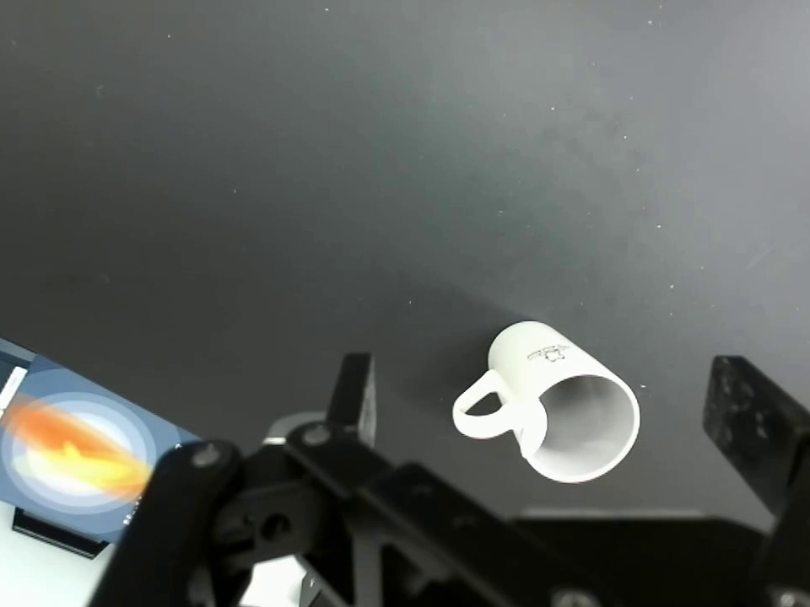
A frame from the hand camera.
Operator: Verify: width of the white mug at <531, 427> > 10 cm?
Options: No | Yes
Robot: No
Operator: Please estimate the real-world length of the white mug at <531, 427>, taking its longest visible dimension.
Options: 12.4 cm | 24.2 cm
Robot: 12.4 cm
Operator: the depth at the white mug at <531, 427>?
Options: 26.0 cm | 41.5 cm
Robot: 41.5 cm
